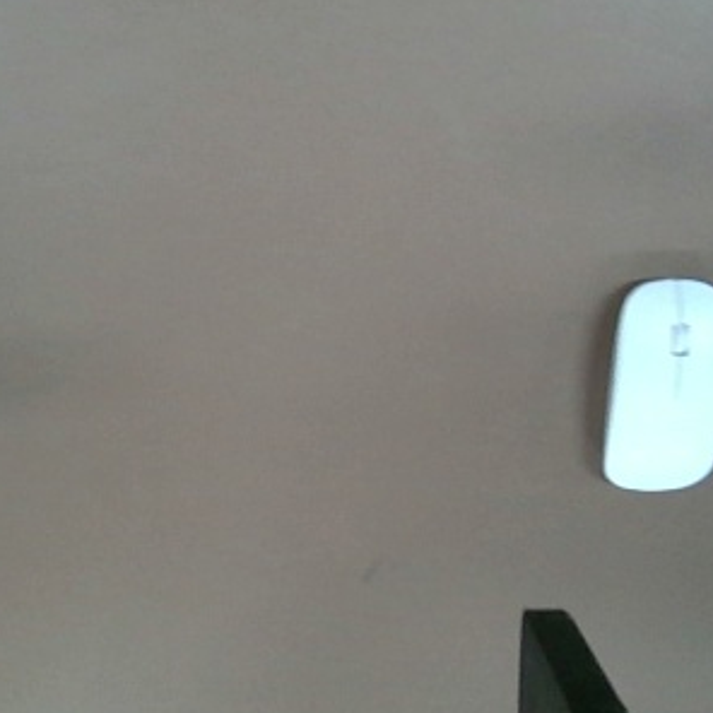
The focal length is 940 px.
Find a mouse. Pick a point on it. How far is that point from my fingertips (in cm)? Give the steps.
Where the fingertips would meet: at (245, 659), depth ~ 16.4 cm
Mouse: at (668, 381), depth ~ 45.1 cm
Forward = object depth - fingertip depth = 45.1 - 16.4 = 28.7 cm
Right of the fingertips ~ 18.7 cm
Down from the fingertips ~ -2.6 cm
Distance = sqrt(forward**2 + right**2 + down**2) = sqrt(28.7**2 + 18.7**2 + (-2.6)**2) = 34.4 cm
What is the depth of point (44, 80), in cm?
43.6
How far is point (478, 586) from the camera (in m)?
0.511
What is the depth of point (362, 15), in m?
0.428
